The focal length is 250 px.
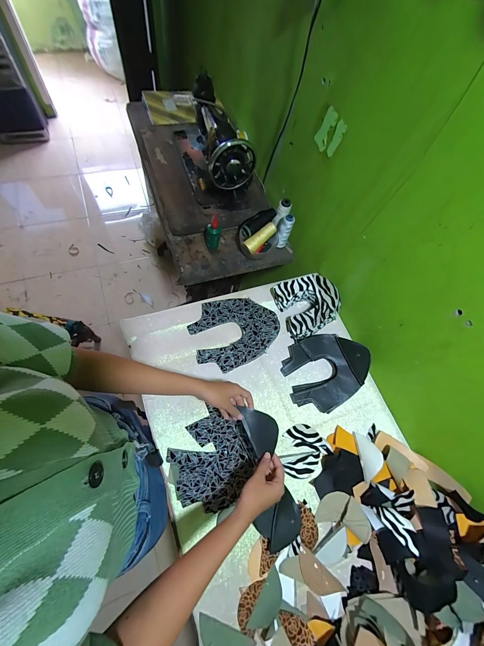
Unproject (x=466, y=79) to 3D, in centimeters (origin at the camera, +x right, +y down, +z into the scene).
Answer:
(32.1, -34.8, 39.9)

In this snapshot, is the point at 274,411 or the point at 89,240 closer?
the point at 274,411

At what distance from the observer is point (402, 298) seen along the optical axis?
1.932ft

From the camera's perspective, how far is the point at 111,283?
1470 millimetres

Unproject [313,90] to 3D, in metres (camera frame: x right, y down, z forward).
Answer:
(0.173, -0.570, 0.662)

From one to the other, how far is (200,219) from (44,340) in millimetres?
657

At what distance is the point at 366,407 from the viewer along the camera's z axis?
686 mm

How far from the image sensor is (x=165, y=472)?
0.53 meters

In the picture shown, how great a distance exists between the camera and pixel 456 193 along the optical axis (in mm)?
441

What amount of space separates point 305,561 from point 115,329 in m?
1.28

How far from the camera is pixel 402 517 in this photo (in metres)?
0.53

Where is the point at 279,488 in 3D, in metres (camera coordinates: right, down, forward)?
(0.068, 0.311, 0.462)

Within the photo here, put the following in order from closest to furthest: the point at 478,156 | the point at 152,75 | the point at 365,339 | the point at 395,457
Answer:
the point at 478,156 → the point at 395,457 → the point at 365,339 → the point at 152,75

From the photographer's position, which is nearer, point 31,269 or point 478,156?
point 478,156

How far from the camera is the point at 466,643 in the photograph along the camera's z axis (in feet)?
1.39

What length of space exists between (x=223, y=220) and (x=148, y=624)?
909mm

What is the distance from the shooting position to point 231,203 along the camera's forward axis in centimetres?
88.0

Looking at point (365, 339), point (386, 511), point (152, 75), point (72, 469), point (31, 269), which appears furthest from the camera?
point (152, 75)

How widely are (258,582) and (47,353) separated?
59.1 cm

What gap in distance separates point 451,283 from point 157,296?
1376 millimetres

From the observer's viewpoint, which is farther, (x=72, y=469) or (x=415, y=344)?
(x=415, y=344)

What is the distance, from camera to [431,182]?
1.545 feet

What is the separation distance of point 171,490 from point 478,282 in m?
0.70
